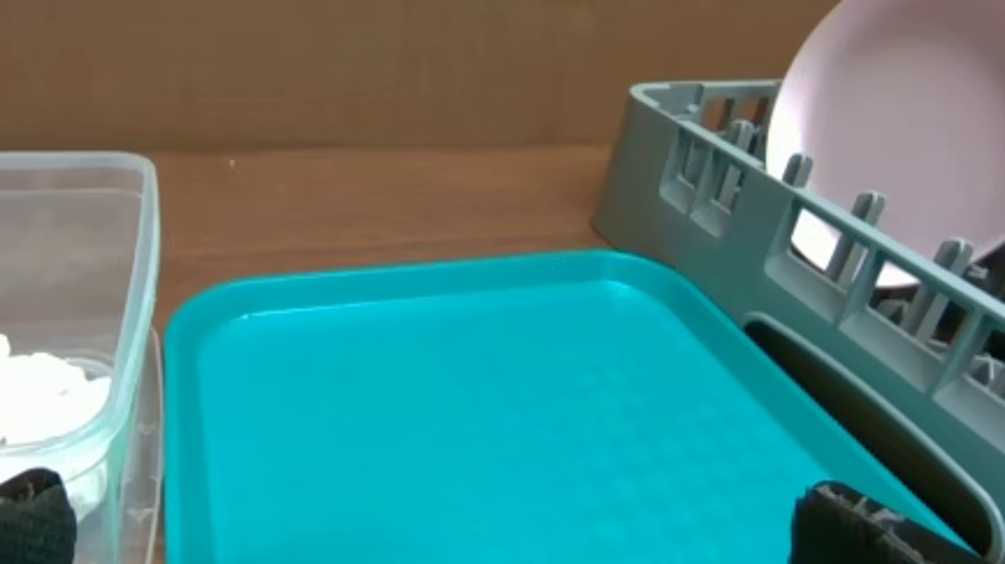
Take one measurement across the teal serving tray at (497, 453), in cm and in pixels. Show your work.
Actual span ≈ 30.8 cm
Edges: (165, 456), (869, 456)
Span in pixels = 869 - 165 = 704 px
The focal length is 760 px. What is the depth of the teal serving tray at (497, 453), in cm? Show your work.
Depth = focal length · actual span / span in pixels = 760 · 30.8 / 704 = 33.2 cm
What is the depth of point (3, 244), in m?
0.330
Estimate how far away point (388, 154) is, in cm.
62.3
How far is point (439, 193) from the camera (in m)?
0.567
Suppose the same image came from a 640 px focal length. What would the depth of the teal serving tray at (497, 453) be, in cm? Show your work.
Depth = focal length · actual span / span in pixels = 640 · 30.8 / 704 = 28.0 cm
